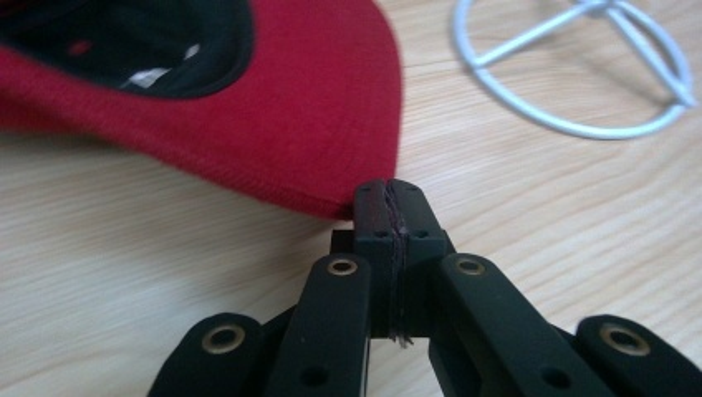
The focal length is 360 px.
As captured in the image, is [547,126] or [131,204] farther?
[547,126]

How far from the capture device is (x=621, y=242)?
15.6cm

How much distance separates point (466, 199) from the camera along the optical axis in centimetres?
15.9

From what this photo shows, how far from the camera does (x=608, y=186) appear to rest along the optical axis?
0.170 m

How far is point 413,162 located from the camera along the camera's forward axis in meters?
0.166

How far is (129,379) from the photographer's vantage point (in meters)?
0.116

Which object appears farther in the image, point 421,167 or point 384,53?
point 384,53

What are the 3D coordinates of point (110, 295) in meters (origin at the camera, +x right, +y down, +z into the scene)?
(-0.086, 0.035, 0.128)

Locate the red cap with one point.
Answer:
(274, 116)

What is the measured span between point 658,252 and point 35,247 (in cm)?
25.3

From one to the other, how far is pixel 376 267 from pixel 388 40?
0.158m

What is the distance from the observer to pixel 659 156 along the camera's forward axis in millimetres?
182

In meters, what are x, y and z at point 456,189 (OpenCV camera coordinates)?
(0.047, -0.004, 0.161)

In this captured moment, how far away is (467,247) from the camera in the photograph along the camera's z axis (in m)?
0.148

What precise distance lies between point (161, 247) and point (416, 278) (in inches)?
4.09

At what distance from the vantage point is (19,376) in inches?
4.49

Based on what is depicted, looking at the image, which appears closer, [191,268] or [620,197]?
[191,268]

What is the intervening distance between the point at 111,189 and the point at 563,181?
0.200 meters
